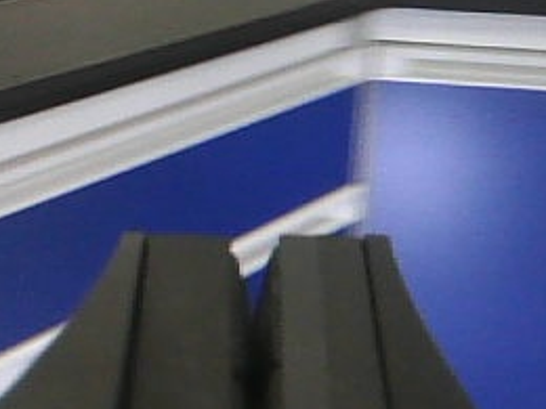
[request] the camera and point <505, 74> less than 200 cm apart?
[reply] Yes.
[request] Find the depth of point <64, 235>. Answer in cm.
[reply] I'd estimate 70.8 cm.
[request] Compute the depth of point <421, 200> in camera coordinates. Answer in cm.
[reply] It's 94.4 cm away.
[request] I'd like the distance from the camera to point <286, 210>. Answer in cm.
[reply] I'd say 86.0 cm.
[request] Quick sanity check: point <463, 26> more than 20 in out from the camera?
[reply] Yes.
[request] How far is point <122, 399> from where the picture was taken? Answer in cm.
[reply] Roughly 9.2 cm.
